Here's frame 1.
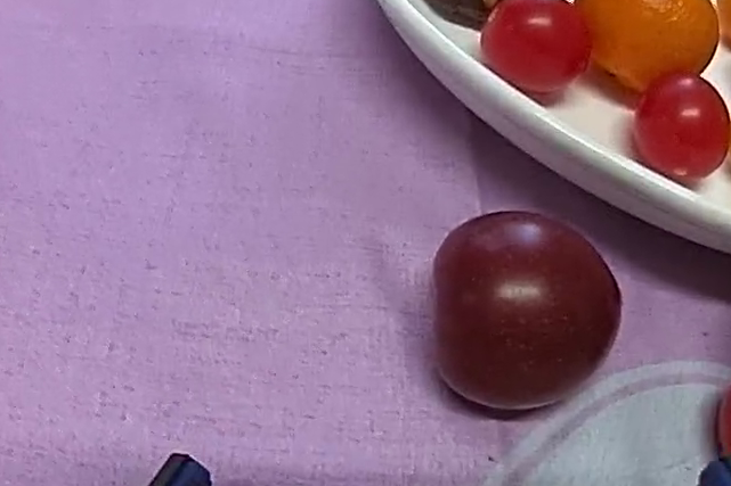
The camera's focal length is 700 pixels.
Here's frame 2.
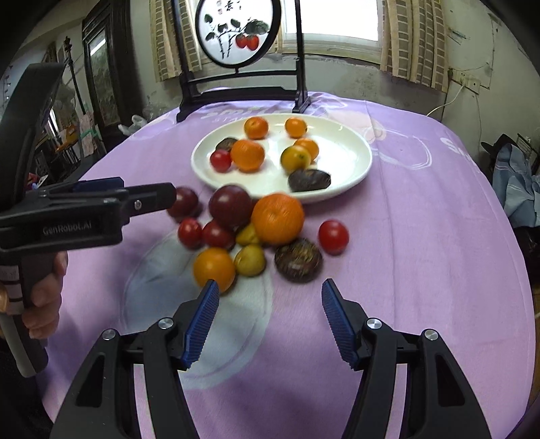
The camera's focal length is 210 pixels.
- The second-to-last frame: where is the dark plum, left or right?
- Right
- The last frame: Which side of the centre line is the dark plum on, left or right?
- Left
